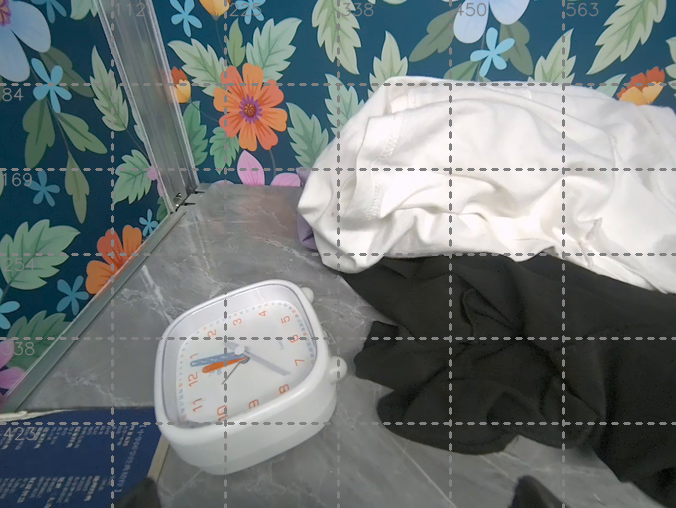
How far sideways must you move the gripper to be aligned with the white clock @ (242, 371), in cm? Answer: 5.1 to the left
